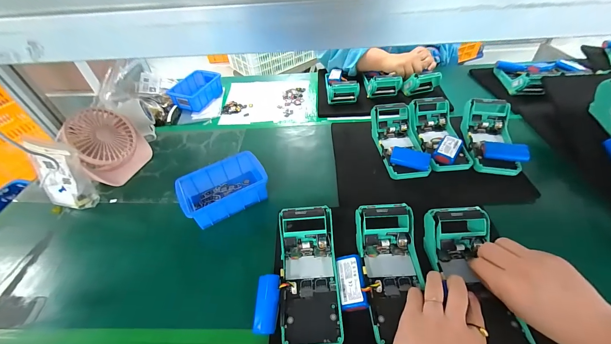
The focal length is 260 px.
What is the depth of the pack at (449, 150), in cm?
49.3
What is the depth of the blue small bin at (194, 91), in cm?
77.5
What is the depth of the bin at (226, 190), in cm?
47.1
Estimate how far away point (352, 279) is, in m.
0.337
